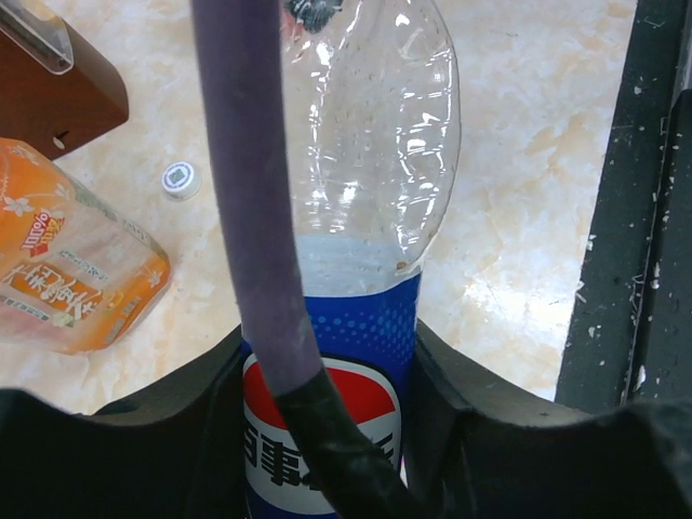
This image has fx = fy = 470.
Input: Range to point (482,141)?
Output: Approx. 0.35 m
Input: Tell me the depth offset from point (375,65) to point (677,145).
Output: Approx. 0.22 m
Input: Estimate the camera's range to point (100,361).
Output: Approx. 0.34 m
